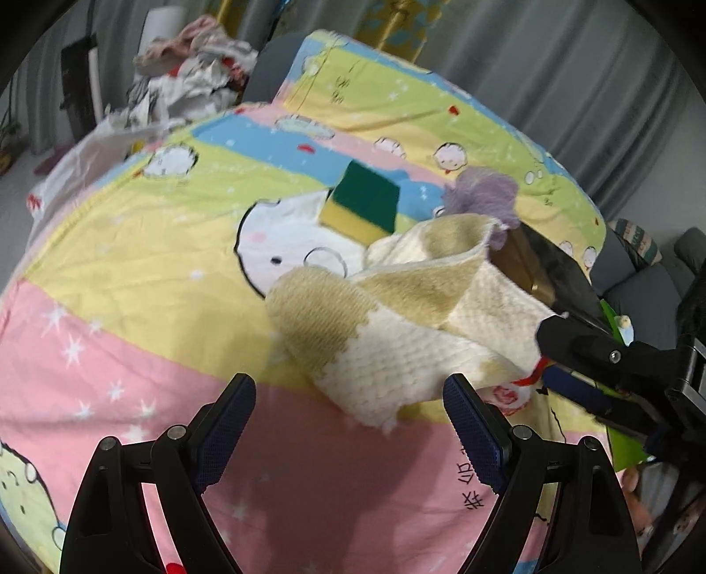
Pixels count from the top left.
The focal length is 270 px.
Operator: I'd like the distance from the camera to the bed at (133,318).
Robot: 122 mm
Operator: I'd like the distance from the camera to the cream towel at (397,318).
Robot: 146 mm
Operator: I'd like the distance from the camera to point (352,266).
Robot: 225 mm
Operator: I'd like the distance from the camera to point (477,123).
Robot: 451 mm
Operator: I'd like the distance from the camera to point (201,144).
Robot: 240 mm
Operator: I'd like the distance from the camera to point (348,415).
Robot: 147 mm
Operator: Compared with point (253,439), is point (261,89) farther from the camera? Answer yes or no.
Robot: yes
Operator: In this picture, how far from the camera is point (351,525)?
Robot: 104 mm
